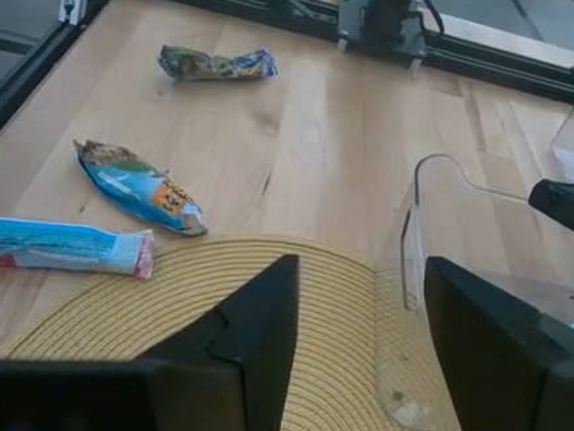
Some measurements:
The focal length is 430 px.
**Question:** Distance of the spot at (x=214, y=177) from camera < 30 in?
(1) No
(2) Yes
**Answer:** 2

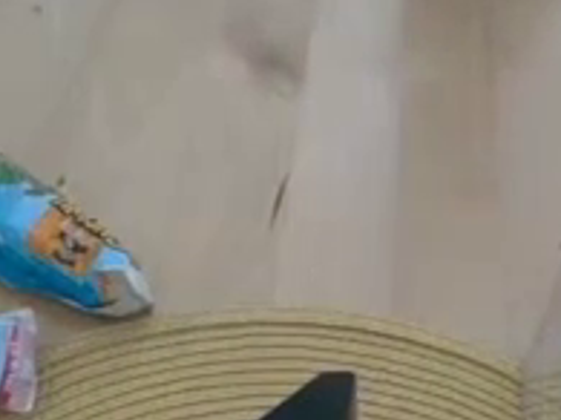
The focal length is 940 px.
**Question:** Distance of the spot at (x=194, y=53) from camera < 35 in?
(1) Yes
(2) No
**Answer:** 1

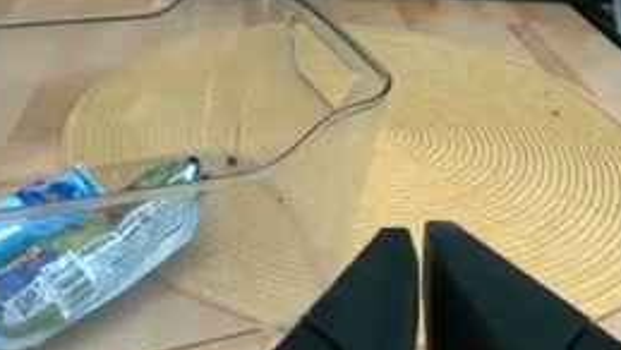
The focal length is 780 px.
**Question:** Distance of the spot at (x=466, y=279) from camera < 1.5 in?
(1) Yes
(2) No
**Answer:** 2

